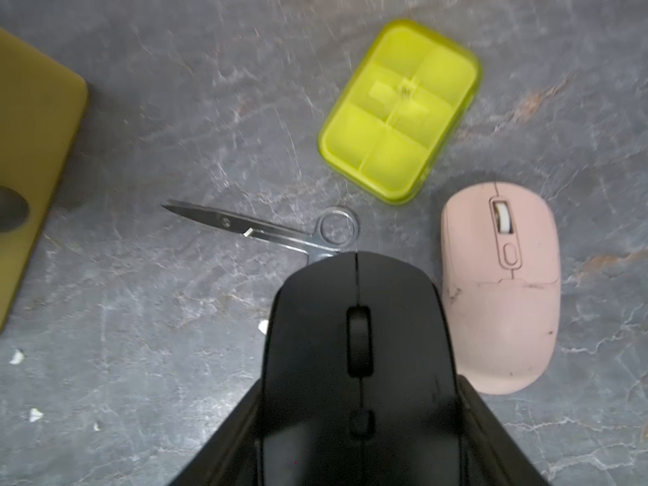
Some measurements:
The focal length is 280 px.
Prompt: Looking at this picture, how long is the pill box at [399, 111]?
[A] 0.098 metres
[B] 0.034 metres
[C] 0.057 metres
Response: A

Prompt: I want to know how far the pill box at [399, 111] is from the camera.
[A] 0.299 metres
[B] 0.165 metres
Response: B

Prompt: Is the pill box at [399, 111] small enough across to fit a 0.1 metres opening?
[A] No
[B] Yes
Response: B

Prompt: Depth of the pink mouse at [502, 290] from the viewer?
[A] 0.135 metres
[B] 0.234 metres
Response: A

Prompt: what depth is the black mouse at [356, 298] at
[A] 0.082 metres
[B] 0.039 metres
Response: A

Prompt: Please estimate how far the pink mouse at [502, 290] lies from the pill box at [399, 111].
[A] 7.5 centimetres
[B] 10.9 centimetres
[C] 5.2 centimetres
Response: B

